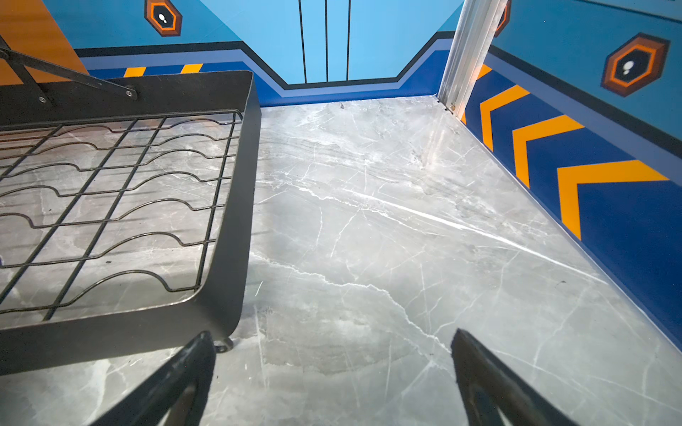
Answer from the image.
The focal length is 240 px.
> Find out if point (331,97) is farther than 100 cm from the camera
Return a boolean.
false
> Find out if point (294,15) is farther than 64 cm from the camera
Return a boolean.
false
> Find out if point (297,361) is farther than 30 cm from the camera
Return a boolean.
false
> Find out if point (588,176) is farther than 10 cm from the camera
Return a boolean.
true
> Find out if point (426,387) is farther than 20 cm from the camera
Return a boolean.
false
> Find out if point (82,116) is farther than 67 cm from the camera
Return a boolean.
false
